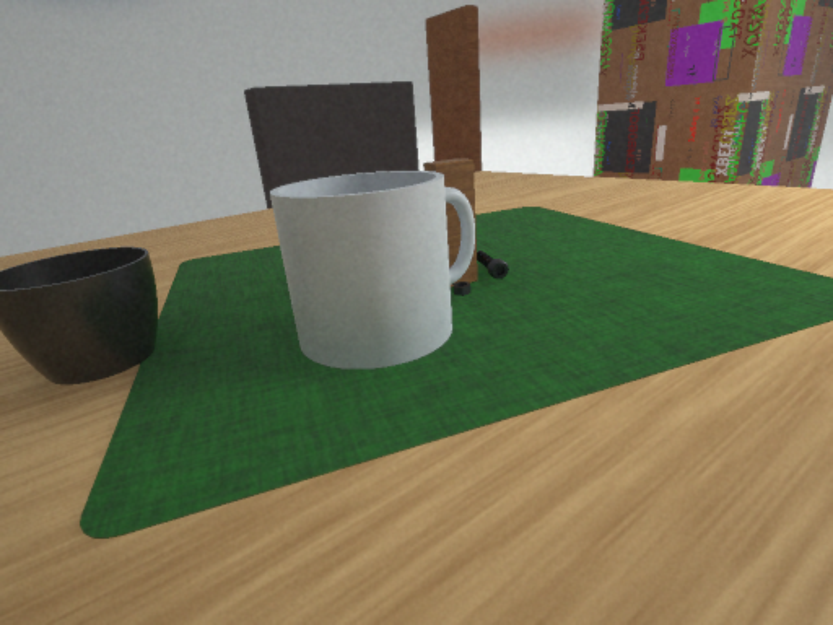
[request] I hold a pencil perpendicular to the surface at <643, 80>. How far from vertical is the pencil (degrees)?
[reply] 90 deg
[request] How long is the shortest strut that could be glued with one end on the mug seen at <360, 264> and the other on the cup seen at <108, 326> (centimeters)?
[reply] 8 cm
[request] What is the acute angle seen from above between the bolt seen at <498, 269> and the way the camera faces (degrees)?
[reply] 11 deg
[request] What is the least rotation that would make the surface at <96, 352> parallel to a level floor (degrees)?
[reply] 74 deg
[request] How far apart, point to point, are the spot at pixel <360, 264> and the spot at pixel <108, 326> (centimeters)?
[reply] 15 cm
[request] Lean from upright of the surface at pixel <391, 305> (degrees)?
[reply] 0 deg
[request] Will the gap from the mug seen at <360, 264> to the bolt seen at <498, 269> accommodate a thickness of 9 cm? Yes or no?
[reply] No
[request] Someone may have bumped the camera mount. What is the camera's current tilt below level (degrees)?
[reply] 22 deg
